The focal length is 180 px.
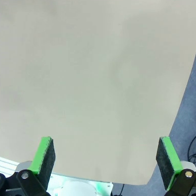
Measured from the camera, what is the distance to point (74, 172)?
468 millimetres

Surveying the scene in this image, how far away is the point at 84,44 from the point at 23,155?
32.5cm

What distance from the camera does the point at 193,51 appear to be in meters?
0.379

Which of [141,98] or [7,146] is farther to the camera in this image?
[7,146]

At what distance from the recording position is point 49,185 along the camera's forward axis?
2.088ft

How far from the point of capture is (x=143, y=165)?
467 mm

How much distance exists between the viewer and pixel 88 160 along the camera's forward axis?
1.500ft

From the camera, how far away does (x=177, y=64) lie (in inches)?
15.26

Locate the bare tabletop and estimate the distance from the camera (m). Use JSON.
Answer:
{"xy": [71, 64], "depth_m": 0.387}

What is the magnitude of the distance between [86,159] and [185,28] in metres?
0.397

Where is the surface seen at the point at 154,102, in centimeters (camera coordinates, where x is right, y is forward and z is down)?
(12.9, 41.4, 1.1)

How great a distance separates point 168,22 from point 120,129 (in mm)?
270

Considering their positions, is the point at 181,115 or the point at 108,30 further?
the point at 181,115

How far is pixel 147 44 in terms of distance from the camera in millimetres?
376

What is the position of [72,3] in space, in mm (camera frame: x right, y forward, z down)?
(-54, 350, -198)

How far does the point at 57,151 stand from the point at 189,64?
386 millimetres

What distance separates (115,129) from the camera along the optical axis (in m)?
0.432

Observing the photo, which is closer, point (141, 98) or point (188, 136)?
point (141, 98)
